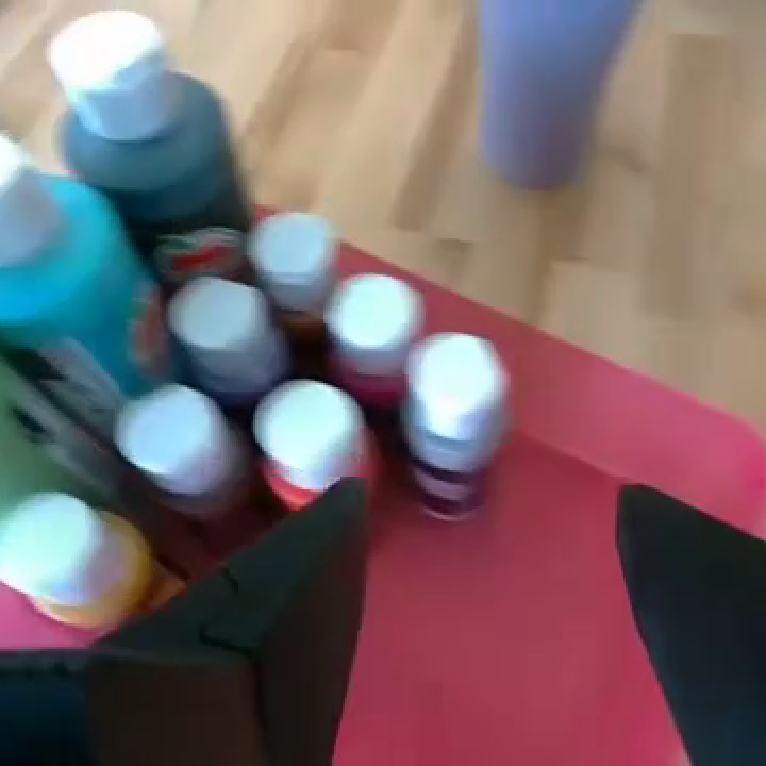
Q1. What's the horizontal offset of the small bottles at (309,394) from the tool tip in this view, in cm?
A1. left by 4.6 cm

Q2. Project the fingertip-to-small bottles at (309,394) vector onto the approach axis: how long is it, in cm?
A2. approx. 9.3 cm

